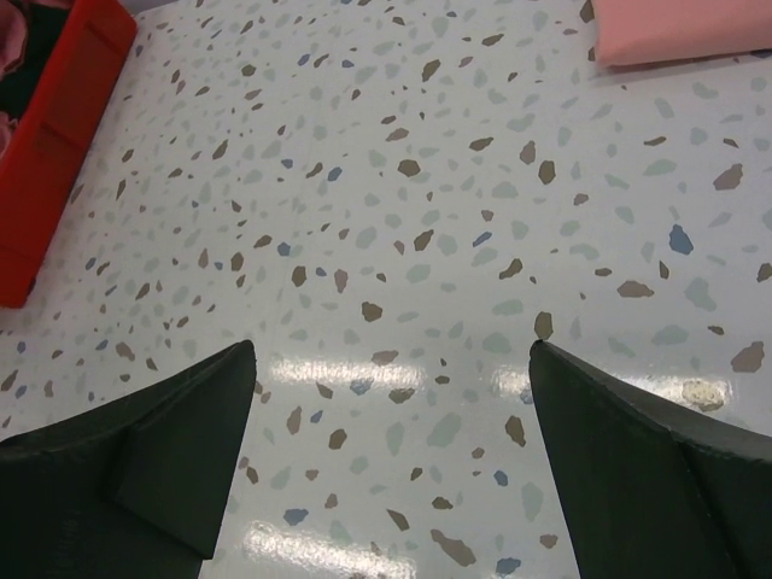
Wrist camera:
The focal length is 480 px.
Question: For alignment with the cloth at pixel 639,30, what lateral step should the arm take? Tell me briefly.
Answer: Should be 17 centimetres right.

Question: Along the approach direction, how far must the gripper still advance to reach the cloth at pixel 639,30? Tell me briefly.
Answer: Approx. 27 centimetres.

